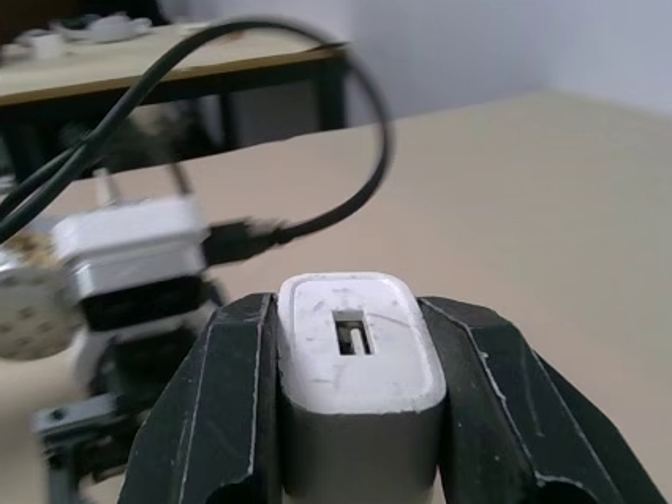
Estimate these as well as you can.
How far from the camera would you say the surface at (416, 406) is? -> Approximately 3.0 in.
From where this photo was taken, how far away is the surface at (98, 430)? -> Approximately 8.8 in.
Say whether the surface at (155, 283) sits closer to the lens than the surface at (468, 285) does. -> Yes.
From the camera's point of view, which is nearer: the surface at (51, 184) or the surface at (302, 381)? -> The surface at (302, 381).
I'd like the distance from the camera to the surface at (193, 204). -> Approximately 8.8 in.
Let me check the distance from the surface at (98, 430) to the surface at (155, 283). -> Approximately 2.4 in.
